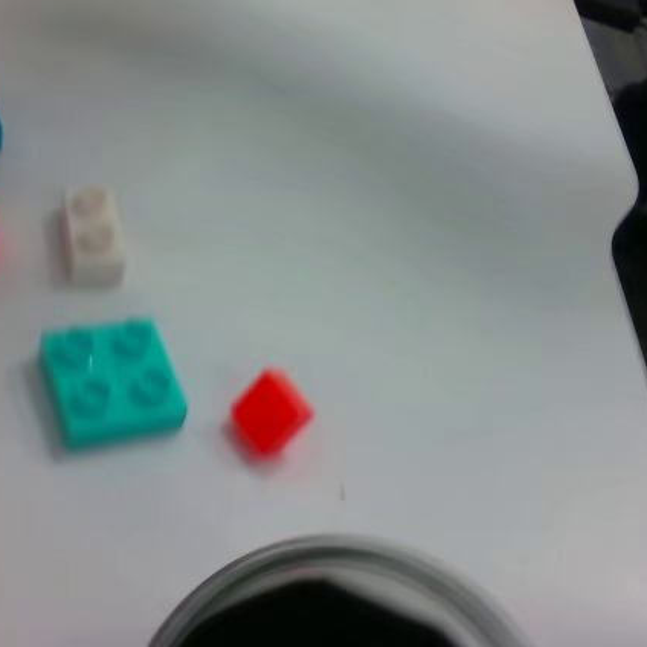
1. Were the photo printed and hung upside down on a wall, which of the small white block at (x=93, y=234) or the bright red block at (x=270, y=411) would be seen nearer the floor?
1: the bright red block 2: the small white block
2
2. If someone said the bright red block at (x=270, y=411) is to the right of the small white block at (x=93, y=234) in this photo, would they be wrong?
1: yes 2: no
2
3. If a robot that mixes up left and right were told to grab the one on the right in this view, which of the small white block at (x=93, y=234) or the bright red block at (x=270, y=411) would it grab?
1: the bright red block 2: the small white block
2
